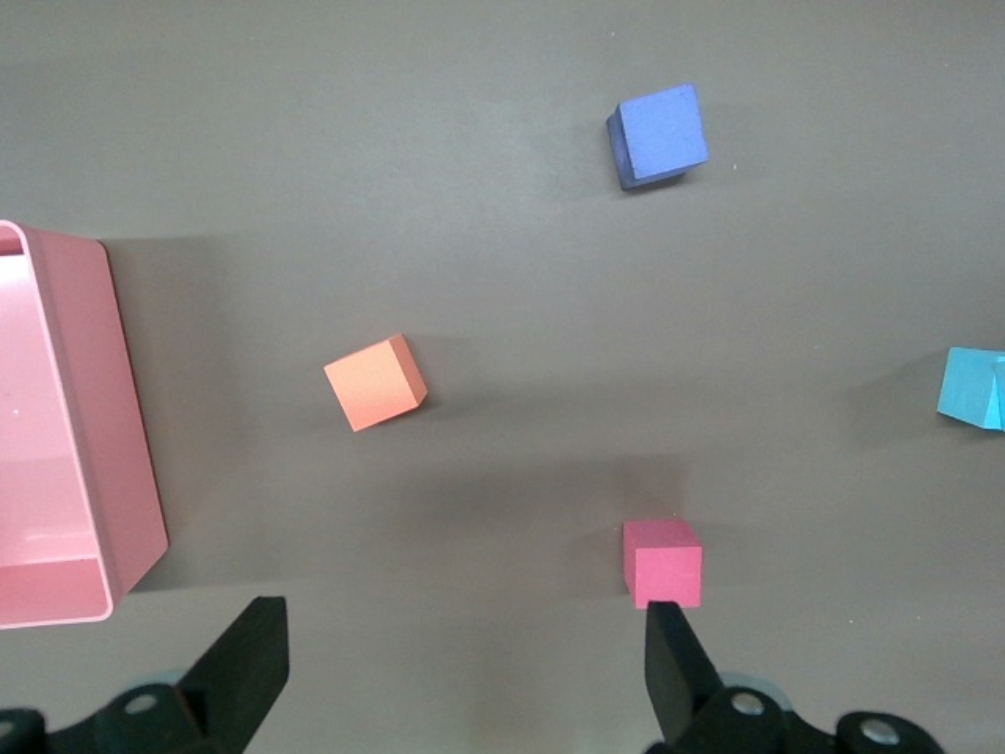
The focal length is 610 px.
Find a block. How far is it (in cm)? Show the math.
Position in the image: (379, 385)
Endpoints: (339, 400), (417, 366)
Size in pixels = √((417 - 339)² + (400 - 366)²) = 85 px
True size ≈ 7.2 cm
Distance from the camera = focal length · true size / size in pixels = 610 · 7.2 / 85 = 51.7 cm
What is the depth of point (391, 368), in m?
0.495
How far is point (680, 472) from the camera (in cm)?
57.8
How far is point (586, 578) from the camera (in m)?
0.600
